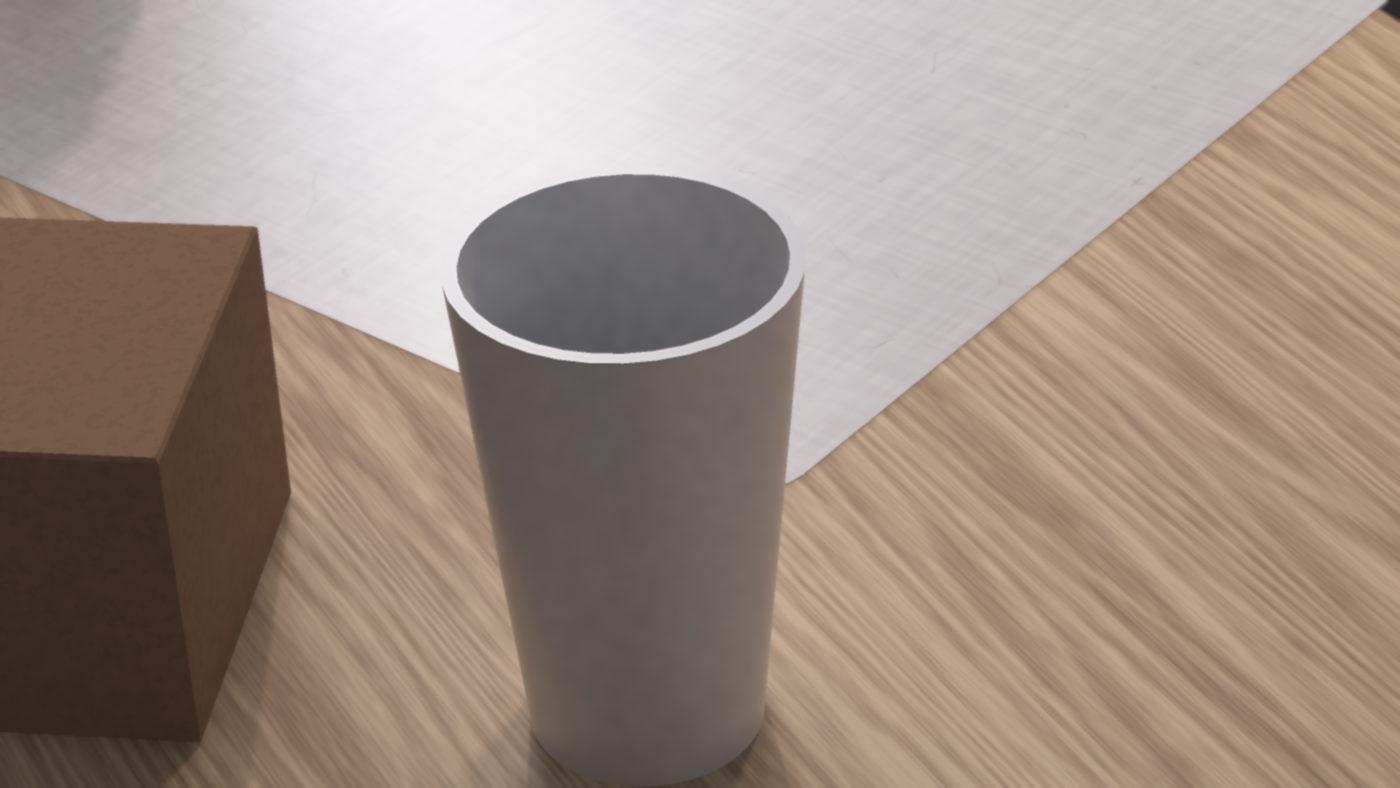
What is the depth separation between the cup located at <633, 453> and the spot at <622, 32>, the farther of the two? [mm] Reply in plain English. Relative to the cup located at <633, 453>, the spot at <622, 32> is further back by 312 mm.
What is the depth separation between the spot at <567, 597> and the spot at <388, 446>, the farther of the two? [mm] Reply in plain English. Relative to the spot at <567, 597>, the spot at <388, 446> is further back by 128 mm.
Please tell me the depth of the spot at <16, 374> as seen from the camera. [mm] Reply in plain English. Measured from the camera, the spot at <16, 374> is 681 mm away.
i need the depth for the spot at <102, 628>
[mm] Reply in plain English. The distance between the lens and the spot at <102, 628> is 681 mm.
